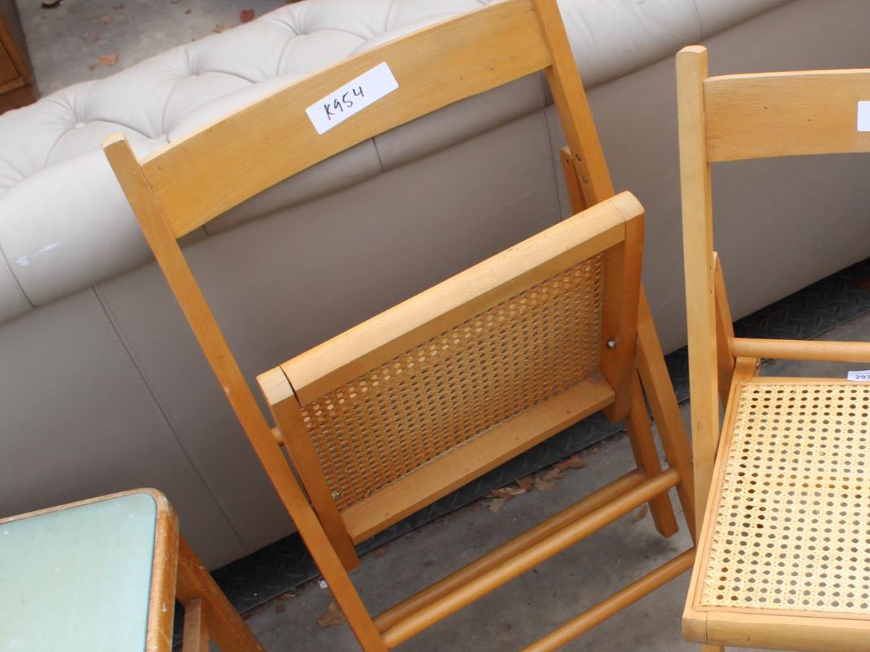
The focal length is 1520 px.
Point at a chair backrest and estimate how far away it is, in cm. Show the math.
Position in the image: (353, 122)
Edges: (216, 377), (561, 28)
Span in pixels = √((561 - 216)² + (377 - 28)²) = 491 px
Physical span ≈ 46.1 cm
Distance from the camera = focal length · physical span / span in pixels = 1520 · 46.1 / 491 = 142.7 cm
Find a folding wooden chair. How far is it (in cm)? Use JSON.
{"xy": [440, 341], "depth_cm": 138.8}
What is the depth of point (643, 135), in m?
1.74
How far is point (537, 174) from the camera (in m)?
1.69
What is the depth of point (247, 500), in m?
1.80
